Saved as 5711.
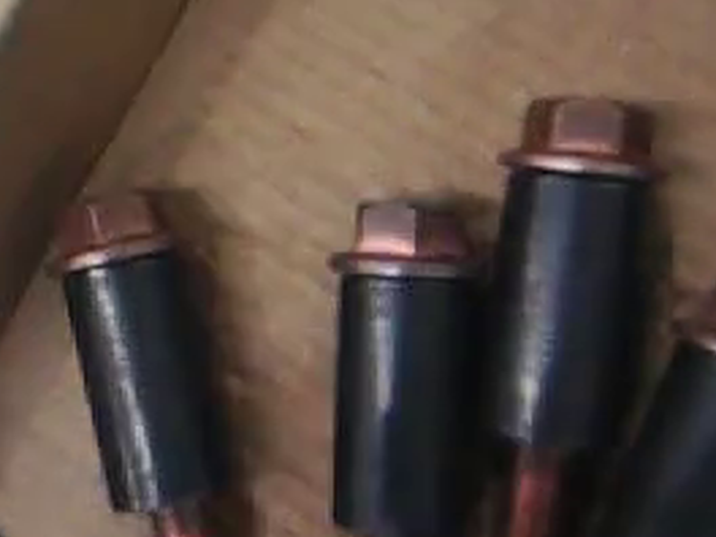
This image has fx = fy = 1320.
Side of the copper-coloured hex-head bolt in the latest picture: right.
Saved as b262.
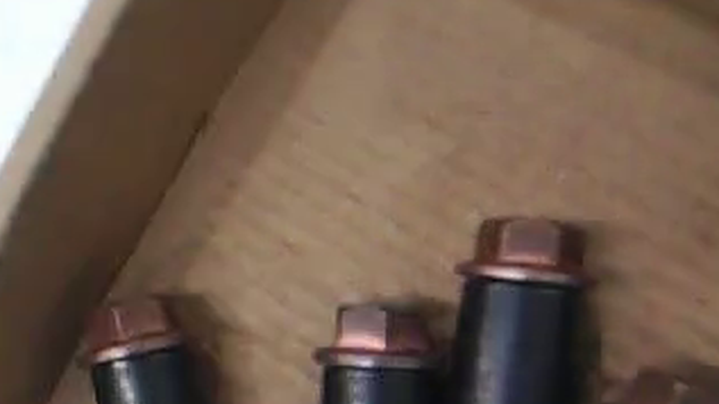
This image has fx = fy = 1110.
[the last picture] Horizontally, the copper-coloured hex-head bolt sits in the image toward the right.
